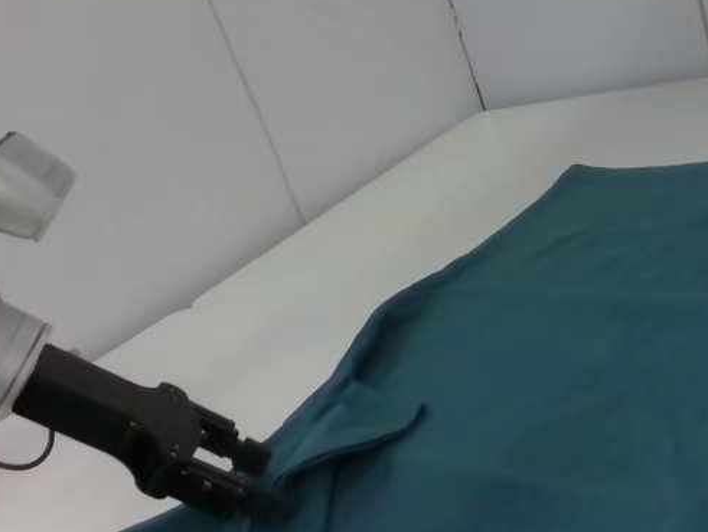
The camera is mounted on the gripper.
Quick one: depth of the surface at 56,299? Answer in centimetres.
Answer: The camera is 99.2 cm from the surface at 56,299.
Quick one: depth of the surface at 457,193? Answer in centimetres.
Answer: The camera is 105.2 cm from the surface at 457,193.
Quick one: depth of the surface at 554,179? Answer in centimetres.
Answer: The camera is 97.0 cm from the surface at 554,179.
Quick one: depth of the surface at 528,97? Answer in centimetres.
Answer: The camera is 132.1 cm from the surface at 528,97.
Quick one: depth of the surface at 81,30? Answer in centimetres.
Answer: The camera is 98.3 cm from the surface at 81,30.
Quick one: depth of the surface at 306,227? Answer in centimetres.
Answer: The camera is 117.5 cm from the surface at 306,227.
